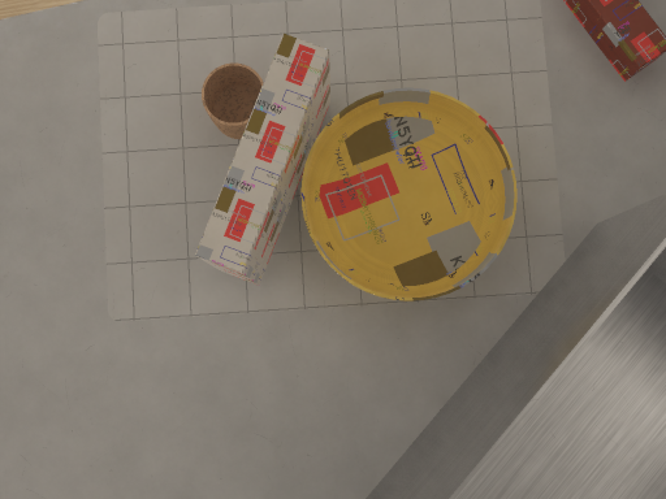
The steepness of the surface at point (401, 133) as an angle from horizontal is 35°.
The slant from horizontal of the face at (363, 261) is 36°.
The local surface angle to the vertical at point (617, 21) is 89°.
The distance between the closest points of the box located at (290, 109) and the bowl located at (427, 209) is 0.005 meters.
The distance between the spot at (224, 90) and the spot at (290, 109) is 0.149 meters.
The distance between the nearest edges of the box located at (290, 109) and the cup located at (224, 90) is 0.008 meters.
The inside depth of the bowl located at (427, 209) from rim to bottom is 0.050 meters.
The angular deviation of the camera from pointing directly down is 6°.
